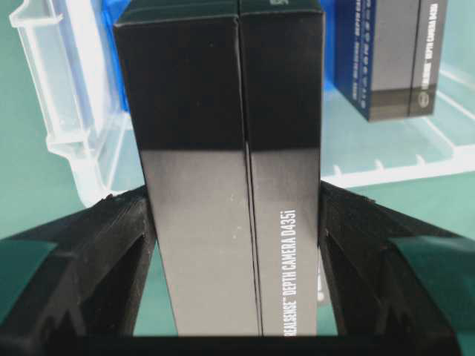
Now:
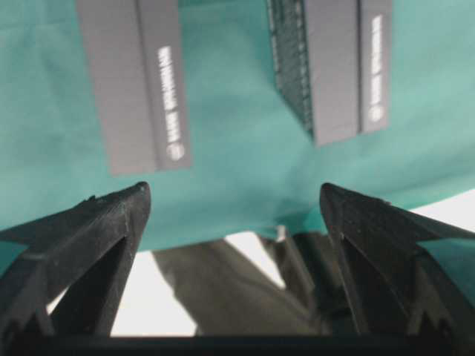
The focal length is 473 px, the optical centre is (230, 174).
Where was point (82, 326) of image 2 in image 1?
on the gripper
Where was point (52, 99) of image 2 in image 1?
hidden
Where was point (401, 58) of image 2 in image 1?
hidden
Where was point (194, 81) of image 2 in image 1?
hidden
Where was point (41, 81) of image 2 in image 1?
hidden
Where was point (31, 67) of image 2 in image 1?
hidden
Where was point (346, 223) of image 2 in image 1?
on the gripper
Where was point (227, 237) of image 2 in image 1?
out of view
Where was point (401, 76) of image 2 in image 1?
hidden
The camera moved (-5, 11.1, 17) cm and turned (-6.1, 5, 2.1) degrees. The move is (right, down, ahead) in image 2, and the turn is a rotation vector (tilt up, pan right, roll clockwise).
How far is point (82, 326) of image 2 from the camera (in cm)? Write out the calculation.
In image 1: it moves with the camera, so can't triangulate
Depth by eye ≈ 12.4 cm
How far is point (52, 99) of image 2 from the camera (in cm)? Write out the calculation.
In image 1: hidden, so can't triangulate
Depth by eye ≈ 35.8 cm
